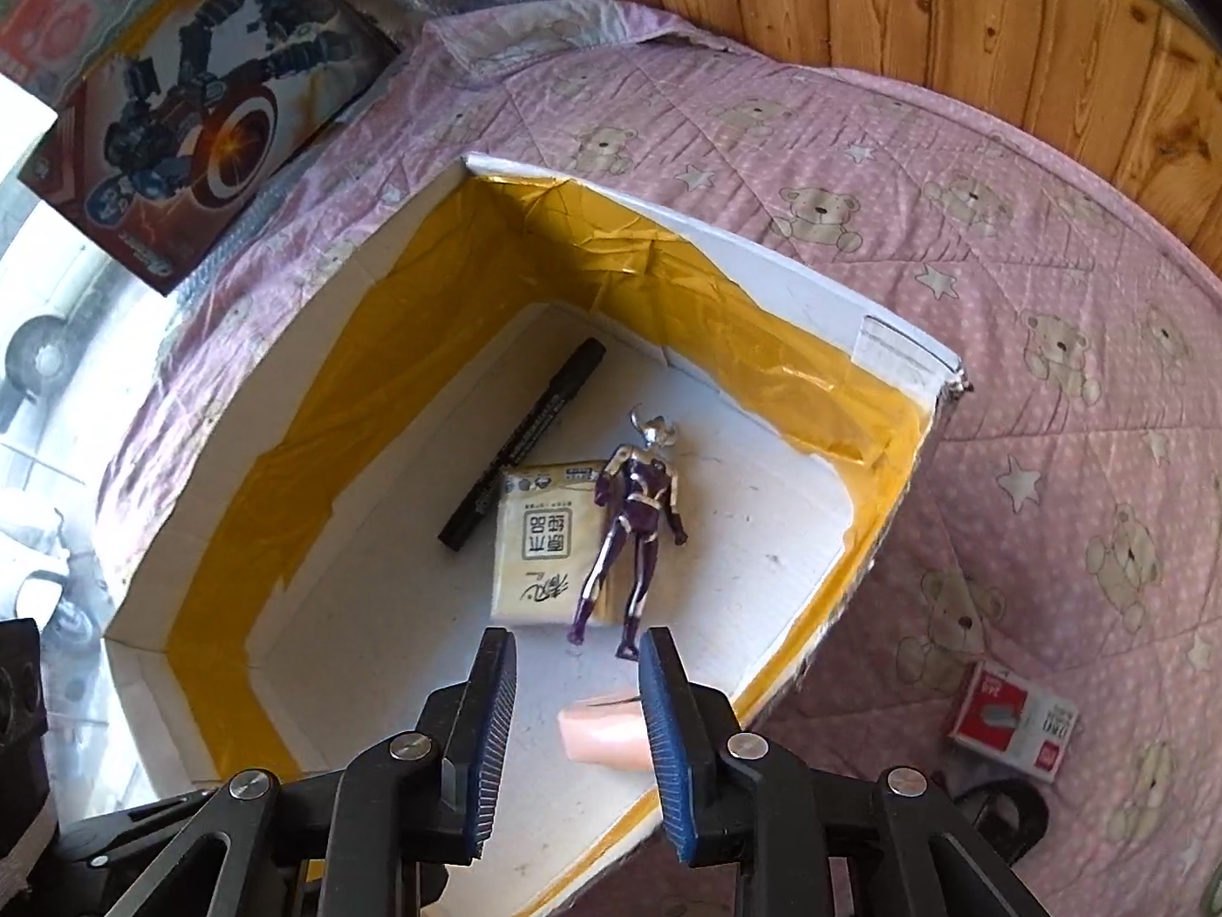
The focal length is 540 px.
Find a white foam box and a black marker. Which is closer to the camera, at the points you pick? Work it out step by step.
White foam box: pixel (803, 275), depth ≈ 13.9 cm
Black marker: pixel (521, 445), depth ≈ 27.6 cm
Depths: 13.9 < 27.6
Answer: white foam box
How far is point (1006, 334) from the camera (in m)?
0.222
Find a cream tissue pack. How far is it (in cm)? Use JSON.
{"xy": [539, 551], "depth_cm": 23.8}
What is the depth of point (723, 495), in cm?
24.8
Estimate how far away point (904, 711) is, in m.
0.191
